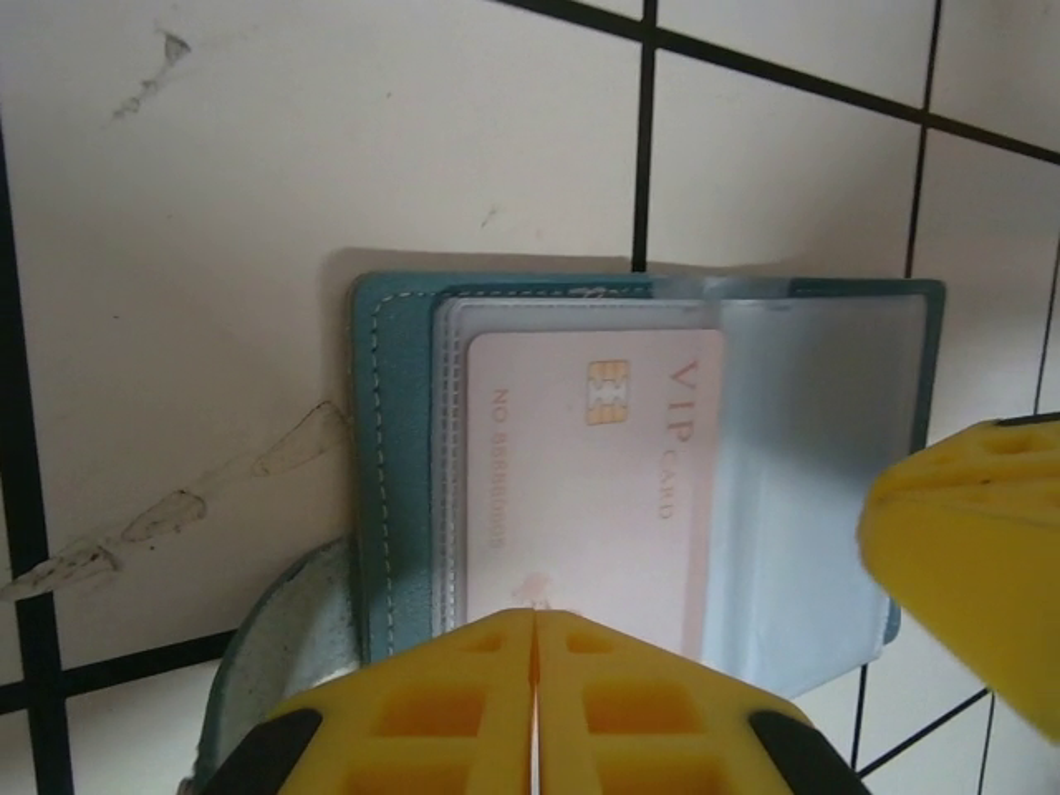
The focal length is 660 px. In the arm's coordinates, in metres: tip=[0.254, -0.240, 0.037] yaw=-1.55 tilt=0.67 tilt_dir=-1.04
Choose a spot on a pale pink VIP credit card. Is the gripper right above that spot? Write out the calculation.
Pale pink VIP credit card: pixel (580, 481)
Spot straight below the gripper: (472, 593)
Gap right in the image ≈ 0.021 m
Gap up in the image ≈ 0.017 m
Image right, in the arm's axes = (cos(yaw), sin(yaw)) = (cos(-1.55), sin(-1.55)) = (0.021, -1.000)
Image up, in the arm's axes = (-sin(yaw), cos(yaw)) = (1.000, 0.021)
Move = gap right × image right + gap up × image up = 0.021 × (0.021, -1.000) + 0.017 × (1.000, 0.021) = (0.017, -0.021) m
New position = tip + move = (0.254, -0.240) + (0.017, -0.021) = (0.271, -0.261) m
Length of the move = √(0.017² + (-0.021)²) = 0.027 m
Lined up (within 0.02 m)? 0.027 ≥ 0.02, so no
